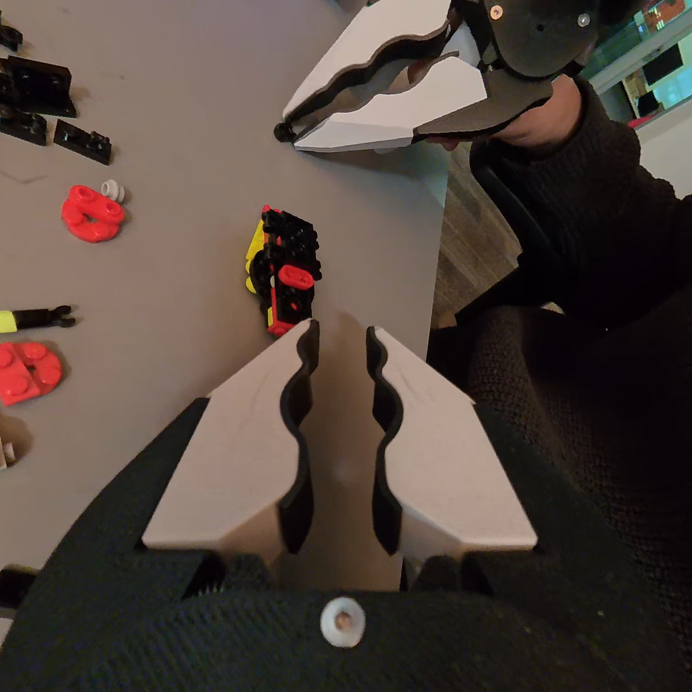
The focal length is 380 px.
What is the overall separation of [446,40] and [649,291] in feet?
0.86

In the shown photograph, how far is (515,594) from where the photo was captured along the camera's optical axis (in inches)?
2.16

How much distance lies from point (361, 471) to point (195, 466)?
117mm

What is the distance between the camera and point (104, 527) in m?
0.06

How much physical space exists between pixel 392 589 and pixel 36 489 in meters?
0.15

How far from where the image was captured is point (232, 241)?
0.17 m

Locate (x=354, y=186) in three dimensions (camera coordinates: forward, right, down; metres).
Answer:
(0.246, 0.005, -0.101)

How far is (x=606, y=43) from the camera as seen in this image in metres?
3.97

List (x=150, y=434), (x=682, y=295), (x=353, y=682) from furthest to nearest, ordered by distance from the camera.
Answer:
(x=682, y=295) → (x=150, y=434) → (x=353, y=682)

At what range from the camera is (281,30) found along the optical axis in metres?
0.24

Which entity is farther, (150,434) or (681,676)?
(150,434)

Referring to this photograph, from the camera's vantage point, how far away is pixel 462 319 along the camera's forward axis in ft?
1.58

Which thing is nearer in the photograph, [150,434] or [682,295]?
[150,434]

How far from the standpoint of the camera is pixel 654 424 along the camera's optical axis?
181mm

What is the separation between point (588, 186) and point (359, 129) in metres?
0.21

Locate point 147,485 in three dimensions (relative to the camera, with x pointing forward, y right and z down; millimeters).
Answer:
(72, -38, 27)

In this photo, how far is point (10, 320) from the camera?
0.10m

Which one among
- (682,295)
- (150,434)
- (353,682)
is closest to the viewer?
(353,682)

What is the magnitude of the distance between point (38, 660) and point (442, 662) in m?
0.05

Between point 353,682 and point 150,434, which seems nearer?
point 353,682

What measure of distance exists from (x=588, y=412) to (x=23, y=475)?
0.25 m

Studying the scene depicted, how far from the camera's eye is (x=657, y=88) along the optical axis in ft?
13.10

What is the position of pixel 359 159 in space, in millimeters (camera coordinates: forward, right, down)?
(261, 9, -124)
